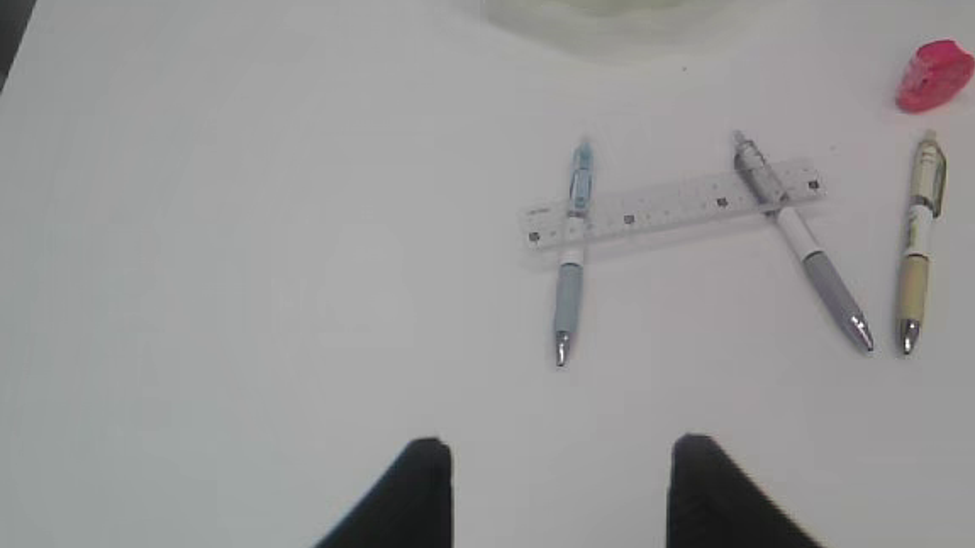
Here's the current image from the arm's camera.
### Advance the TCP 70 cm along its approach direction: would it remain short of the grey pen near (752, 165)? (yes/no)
no

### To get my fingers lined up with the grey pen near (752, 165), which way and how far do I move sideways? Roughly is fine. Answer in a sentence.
The left/right gap between the gripper fingers and the grey pen near (752, 165) measures 4 in to the right.

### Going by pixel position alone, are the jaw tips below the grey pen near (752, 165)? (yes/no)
Yes.

